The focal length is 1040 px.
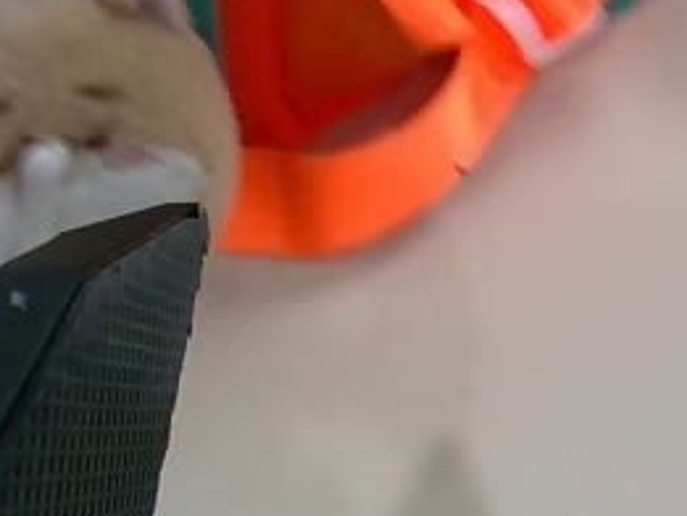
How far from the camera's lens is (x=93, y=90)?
0.18 m

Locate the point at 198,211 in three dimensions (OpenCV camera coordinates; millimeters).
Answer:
(-14, -5, 109)

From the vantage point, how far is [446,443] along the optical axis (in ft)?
0.75

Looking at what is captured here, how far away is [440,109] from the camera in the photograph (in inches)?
9.25

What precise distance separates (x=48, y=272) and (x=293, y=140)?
0.16 metres

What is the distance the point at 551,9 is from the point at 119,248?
17.8cm

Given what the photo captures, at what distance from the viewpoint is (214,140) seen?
0.19 metres

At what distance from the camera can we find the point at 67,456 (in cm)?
7.4

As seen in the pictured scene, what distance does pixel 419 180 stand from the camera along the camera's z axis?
23.8cm

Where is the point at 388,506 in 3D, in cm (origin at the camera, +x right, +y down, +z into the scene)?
(1.0, 5.1, 21.9)

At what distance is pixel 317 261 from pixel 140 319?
0.18 meters

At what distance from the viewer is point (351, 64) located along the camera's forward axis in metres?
0.23

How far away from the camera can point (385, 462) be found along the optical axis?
226 millimetres

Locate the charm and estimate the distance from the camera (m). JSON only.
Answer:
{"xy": [6, 161], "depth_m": 0.174}
